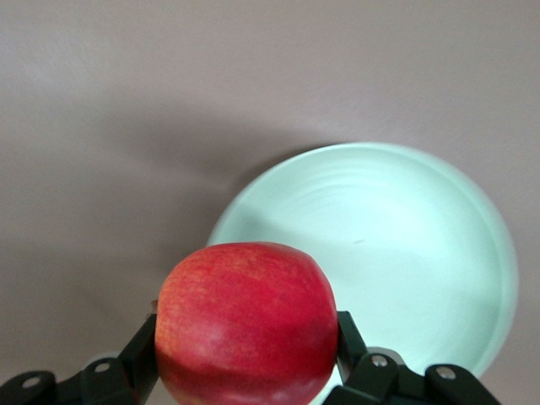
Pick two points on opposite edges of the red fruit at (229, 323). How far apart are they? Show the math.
True size: about 6.9 cm
Opposite edges: (156, 323), (337, 323)
Size in pixels = 337 - 156 = 181 px
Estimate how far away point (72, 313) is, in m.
0.286
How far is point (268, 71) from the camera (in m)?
0.244
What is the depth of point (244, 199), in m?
0.248
